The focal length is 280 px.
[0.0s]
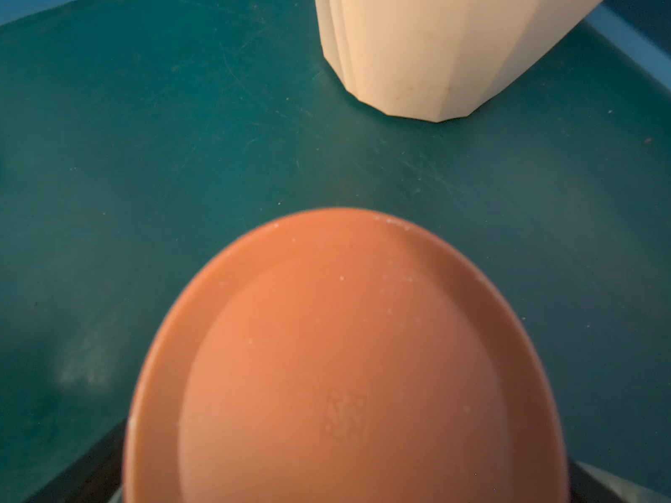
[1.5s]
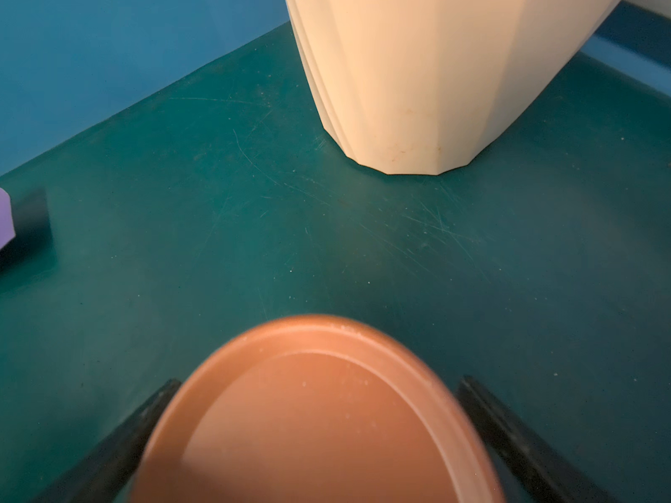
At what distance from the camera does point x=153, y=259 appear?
20.8 centimetres
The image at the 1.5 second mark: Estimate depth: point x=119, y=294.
19.8 centimetres
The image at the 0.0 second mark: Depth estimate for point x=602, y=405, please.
16.8 centimetres
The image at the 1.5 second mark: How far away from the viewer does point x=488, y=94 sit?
14.5 centimetres
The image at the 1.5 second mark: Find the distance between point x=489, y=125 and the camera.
17.5 centimetres
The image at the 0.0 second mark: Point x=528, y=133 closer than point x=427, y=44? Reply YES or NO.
NO
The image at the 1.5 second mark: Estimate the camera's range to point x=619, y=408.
16.2 centimetres
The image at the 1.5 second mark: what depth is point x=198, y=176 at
23.7 centimetres
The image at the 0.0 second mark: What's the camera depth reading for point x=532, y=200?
20.0 centimetres
